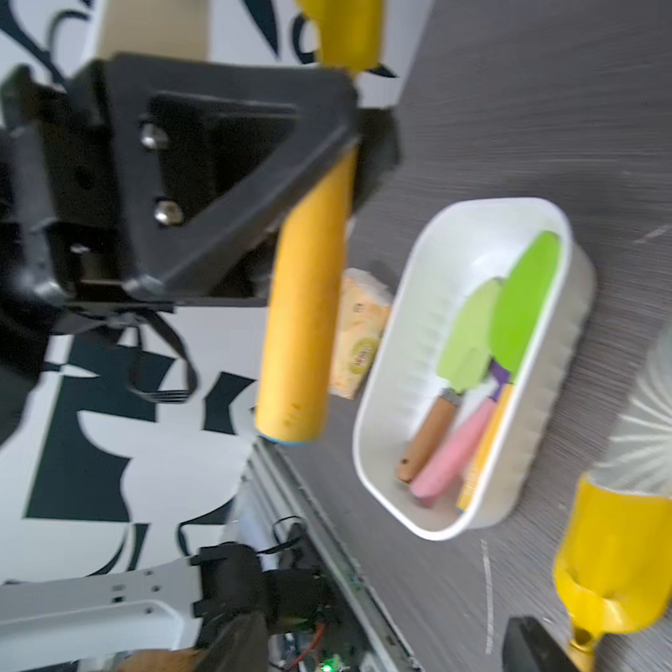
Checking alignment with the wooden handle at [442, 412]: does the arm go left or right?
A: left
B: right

B

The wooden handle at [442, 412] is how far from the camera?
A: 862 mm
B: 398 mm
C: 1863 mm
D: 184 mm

B

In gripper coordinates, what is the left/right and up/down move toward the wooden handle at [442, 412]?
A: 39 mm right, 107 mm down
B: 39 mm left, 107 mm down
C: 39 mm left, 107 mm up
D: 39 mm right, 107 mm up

A

